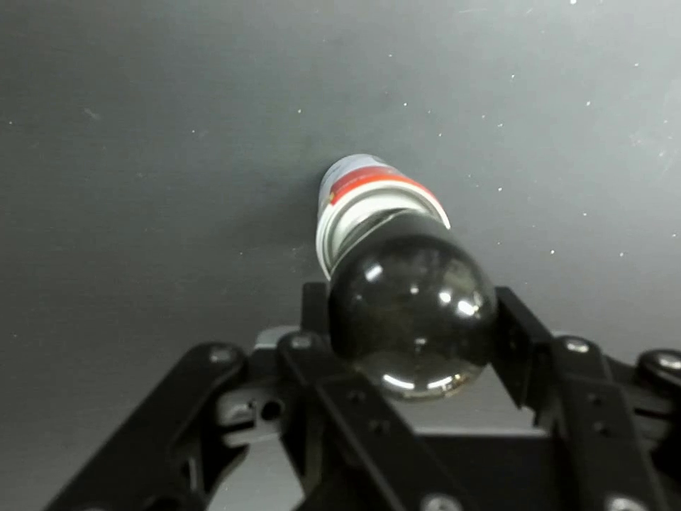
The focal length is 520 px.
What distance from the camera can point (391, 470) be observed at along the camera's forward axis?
2.99 inches

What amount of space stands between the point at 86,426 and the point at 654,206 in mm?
423

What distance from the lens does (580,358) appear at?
0.122 metres

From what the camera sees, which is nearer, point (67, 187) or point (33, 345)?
point (67, 187)

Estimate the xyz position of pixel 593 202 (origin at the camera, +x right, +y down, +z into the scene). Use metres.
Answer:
(0.163, -0.034, 0.346)

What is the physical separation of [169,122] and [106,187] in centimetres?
6.0

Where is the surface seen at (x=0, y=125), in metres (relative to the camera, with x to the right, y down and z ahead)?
(-0.214, -0.082, 0.318)

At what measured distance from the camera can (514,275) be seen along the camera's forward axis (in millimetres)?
358

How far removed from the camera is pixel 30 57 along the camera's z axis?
12.14 inches

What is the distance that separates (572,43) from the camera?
32.0cm

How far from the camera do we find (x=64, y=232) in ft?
1.108

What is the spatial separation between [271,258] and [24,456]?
0.246 metres

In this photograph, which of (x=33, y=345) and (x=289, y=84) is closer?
(x=289, y=84)

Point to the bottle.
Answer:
[370,186]

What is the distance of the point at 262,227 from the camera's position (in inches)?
13.48

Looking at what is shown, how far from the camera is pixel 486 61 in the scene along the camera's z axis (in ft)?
1.052

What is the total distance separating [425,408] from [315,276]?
129mm

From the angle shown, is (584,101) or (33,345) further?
(33,345)
